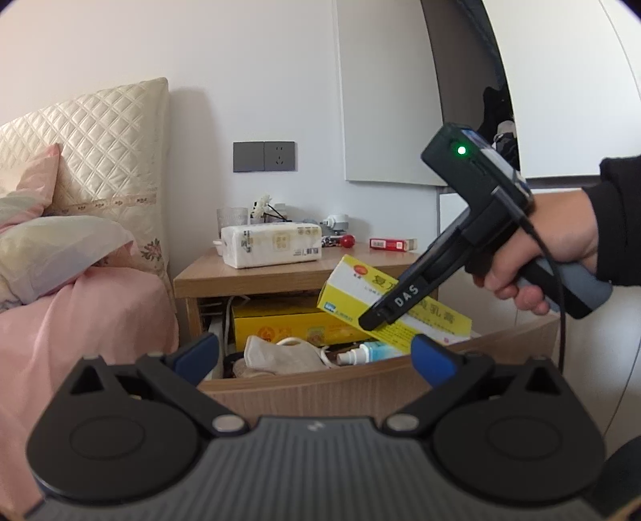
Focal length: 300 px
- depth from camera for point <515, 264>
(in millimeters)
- Approximately 164 mm.
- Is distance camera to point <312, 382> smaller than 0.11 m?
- No.
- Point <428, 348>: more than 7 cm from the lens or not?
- Yes.
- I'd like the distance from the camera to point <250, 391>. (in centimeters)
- Approximately 15.5 cm.
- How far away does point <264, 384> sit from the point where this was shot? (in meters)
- Approximately 0.161 m.
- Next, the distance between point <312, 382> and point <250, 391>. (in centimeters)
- Approximately 3.6 cm.
